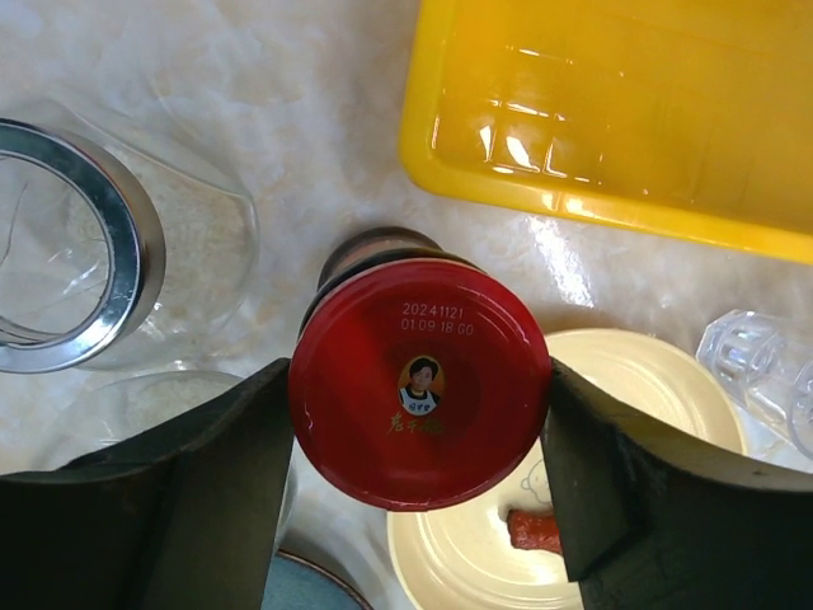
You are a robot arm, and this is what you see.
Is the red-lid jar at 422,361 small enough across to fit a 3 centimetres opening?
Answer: No.
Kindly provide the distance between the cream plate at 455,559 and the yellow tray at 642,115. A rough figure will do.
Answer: 26 centimetres.
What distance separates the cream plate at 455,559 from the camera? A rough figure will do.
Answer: 28 centimetres.
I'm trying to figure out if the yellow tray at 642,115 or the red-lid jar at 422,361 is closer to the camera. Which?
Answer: The red-lid jar.
